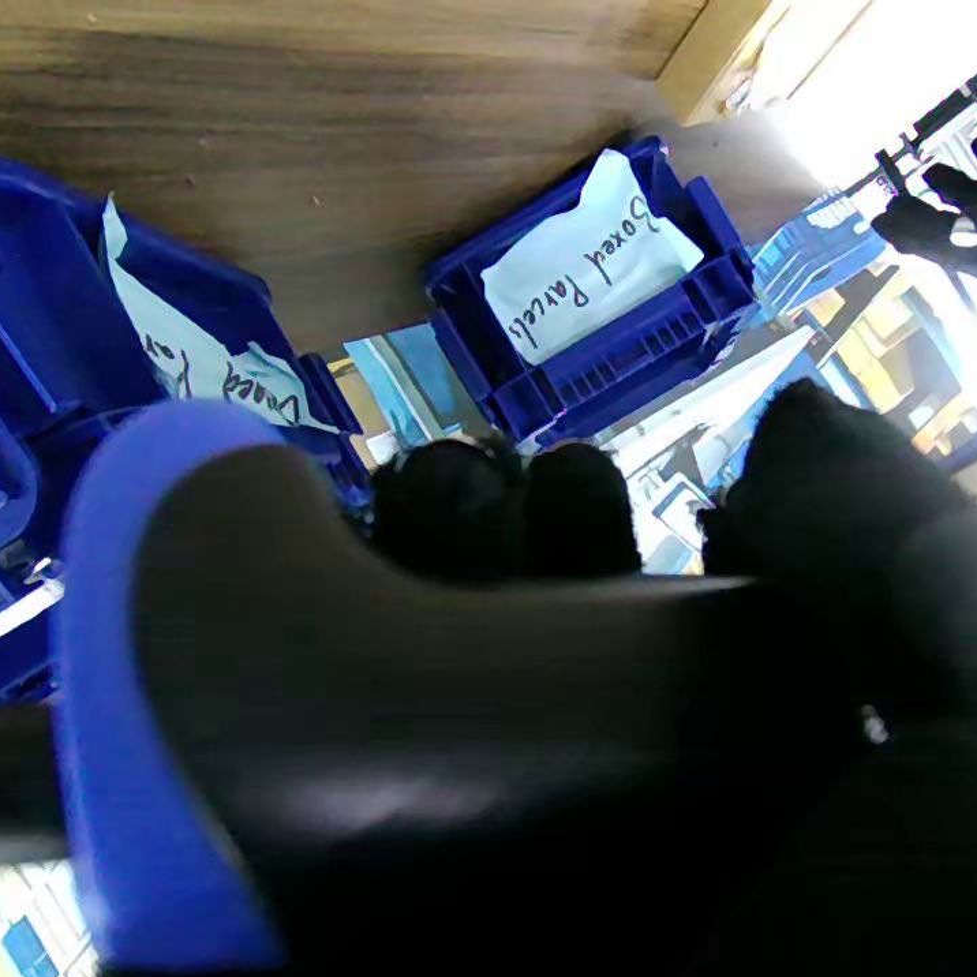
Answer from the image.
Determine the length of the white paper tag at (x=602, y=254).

~12.3 cm

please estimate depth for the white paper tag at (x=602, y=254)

~49.9 cm

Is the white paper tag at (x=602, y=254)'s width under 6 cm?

No

